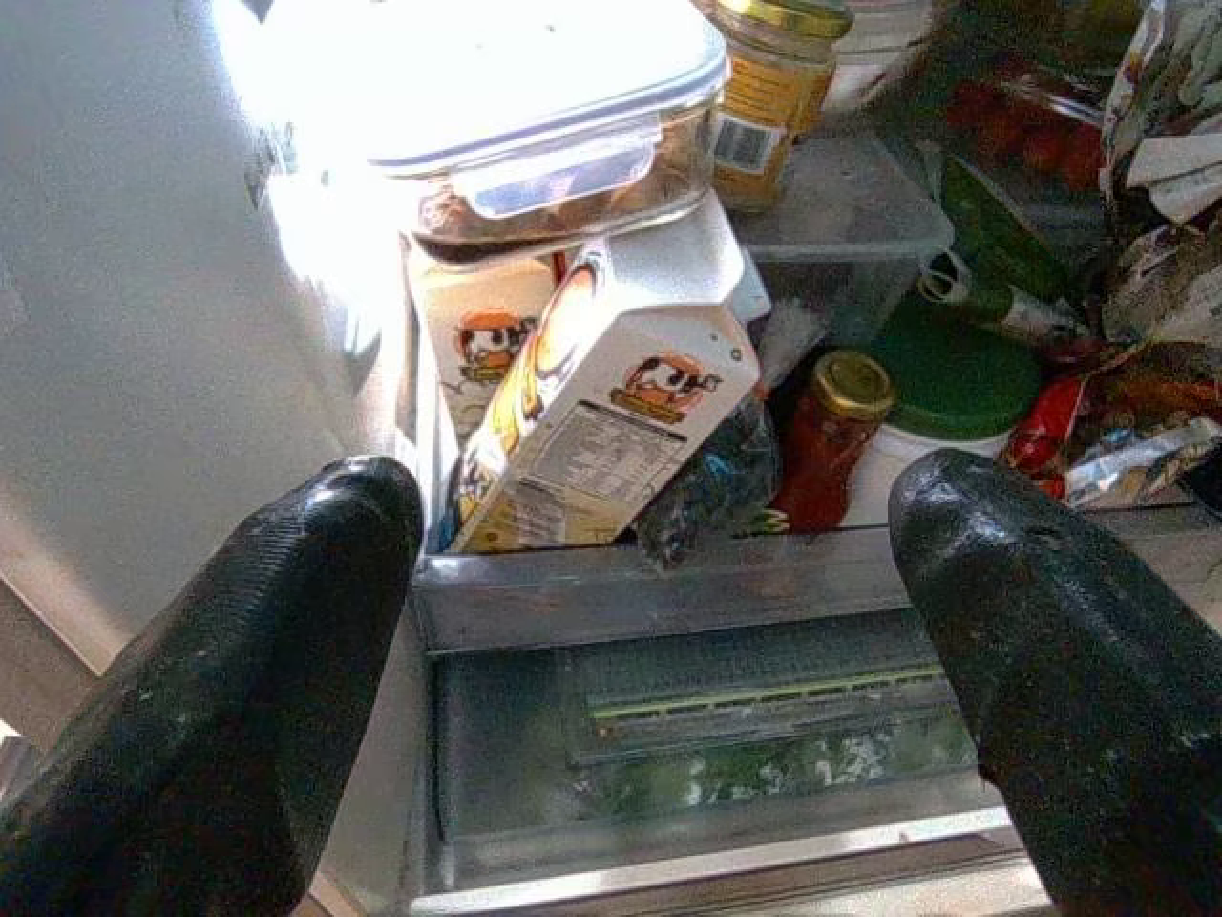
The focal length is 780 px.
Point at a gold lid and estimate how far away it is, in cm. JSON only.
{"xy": [854, 383], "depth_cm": 34.9}
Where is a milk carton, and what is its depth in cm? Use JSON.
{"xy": [602, 402], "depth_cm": 31.1}
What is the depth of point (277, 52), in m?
0.214
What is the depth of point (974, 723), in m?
0.082
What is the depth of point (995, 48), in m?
0.396
